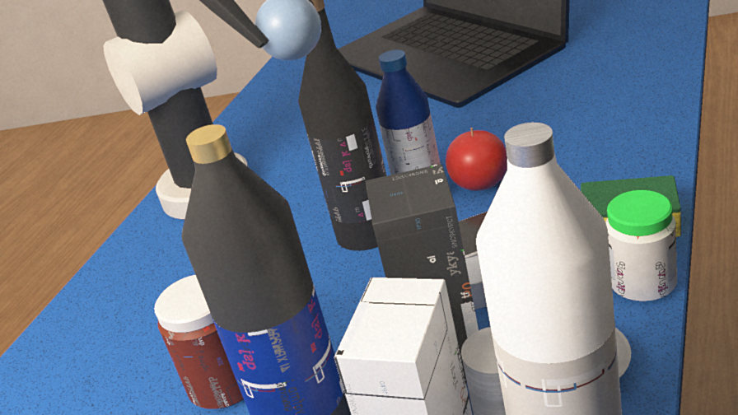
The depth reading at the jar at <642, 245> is 83.3 cm.
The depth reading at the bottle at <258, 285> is 68.8 cm.
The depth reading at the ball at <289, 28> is 74.2 cm.
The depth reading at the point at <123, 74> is 109.4 cm.
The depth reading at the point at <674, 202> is 93.7 cm.
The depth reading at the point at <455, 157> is 107.0 cm.
